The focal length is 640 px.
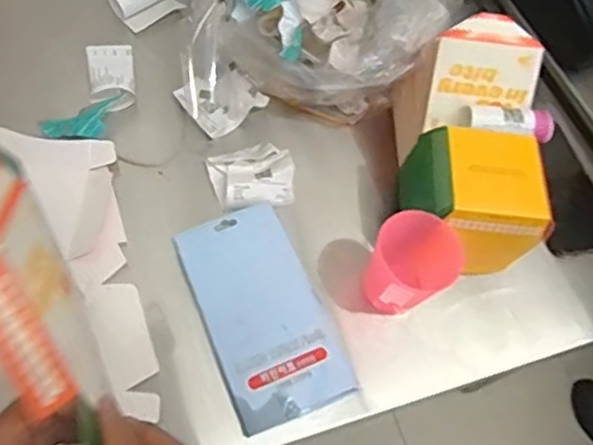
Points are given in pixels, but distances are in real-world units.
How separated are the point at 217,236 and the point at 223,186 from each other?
74mm

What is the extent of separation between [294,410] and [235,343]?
8.0 centimetres

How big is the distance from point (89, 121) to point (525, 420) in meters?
1.148

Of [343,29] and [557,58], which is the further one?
[557,58]

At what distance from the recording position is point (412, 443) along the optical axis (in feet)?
4.825

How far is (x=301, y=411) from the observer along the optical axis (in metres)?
0.644

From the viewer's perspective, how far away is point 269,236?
0.701 m

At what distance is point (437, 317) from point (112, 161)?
1.286ft

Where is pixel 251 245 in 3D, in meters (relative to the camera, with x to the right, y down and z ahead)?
(-0.051, 0.020, 0.695)

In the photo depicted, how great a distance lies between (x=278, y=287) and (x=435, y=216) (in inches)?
6.78

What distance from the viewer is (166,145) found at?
757 millimetres

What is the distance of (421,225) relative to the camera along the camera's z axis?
64.6 cm

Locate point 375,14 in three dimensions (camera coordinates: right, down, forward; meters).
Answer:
(0.083, -0.223, 0.670)

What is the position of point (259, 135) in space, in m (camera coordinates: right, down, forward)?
(-0.049, -0.113, 0.807)

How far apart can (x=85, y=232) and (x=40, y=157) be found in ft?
0.347

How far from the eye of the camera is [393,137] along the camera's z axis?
0.810m

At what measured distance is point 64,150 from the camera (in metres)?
0.716

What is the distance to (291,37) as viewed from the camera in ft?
2.247

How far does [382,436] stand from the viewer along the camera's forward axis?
148.1cm
